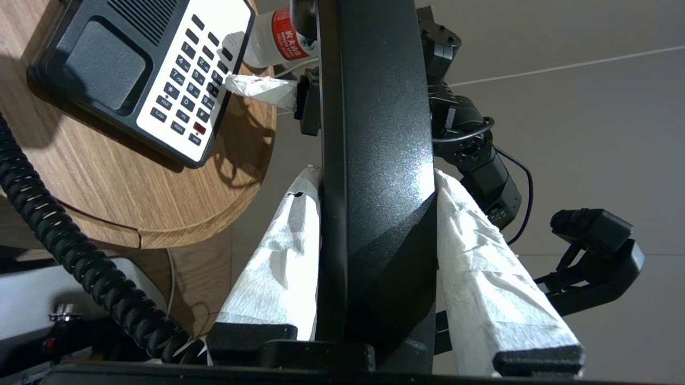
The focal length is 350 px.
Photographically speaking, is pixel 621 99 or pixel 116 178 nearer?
pixel 116 178

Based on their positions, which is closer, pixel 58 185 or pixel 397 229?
pixel 397 229

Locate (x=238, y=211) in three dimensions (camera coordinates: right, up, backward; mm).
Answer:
(-139, -19, -455)

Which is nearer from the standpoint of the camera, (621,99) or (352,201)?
(352,201)

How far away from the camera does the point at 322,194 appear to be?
10.1 cm

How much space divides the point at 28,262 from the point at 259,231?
0.736 m

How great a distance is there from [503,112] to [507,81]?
0.310ft

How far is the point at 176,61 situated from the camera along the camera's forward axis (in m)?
0.325

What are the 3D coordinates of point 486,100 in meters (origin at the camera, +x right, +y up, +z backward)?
(0.418, 0.285, -1.024)

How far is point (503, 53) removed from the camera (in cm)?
89.2

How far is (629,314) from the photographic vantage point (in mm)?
840

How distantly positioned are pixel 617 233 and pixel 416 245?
0.230m

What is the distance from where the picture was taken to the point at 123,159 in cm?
31.6

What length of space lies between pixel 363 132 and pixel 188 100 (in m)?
0.299

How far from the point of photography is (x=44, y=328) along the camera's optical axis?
0.548 meters

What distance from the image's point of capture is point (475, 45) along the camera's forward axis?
856 mm

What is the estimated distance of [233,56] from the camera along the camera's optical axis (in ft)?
1.283

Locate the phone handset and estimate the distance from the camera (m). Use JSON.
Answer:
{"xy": [375, 134], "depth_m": 0.100}
